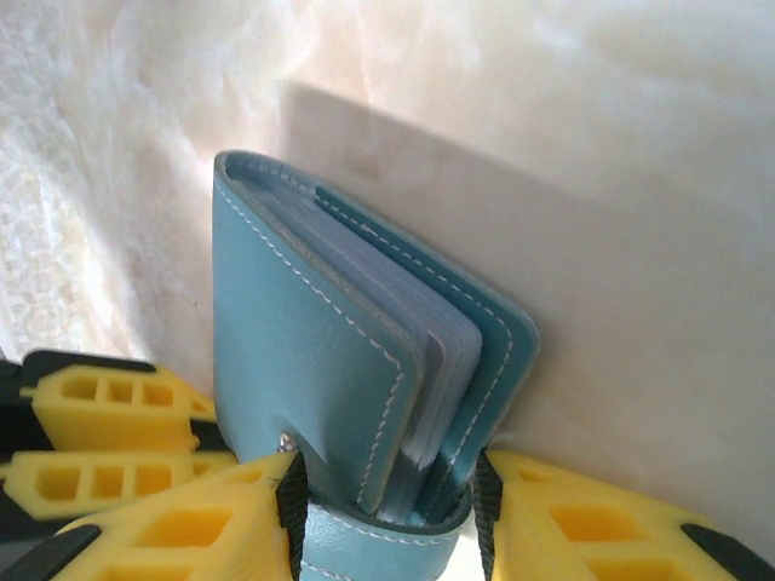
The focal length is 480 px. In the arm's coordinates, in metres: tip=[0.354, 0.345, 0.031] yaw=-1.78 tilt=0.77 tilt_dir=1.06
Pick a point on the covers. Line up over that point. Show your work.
Covers: pixel (304, 351)
Going straight down, the gripper lands at: (390, 475)
Offset right in the image ≈ -0.015 m
Offset up in the image ≈ 0.023 m
Image right, in the arm's axes = (cos(yaw), sin(yaw)) = (cos(-1.78), sin(-1.78)) = (-0.208, -0.978)
Image up, in the arm's axes = (-sin(yaw), cos(yaw)) = (0.978, -0.208)
Move = offset right × image right + offset up × image up = -0.015 × (-0.208, -0.978) + 0.023 × (0.978, -0.208) = (0.026, 0.010) m
New position = tip + move = (0.354, 0.345) + (0.026, 0.010) = (0.380, 0.355) m
Length of the move = √(0.026² + 0.010²) = 0.028 m
Lined up already (within 0.02 m)? 0.028 ≥ 0.02, so no
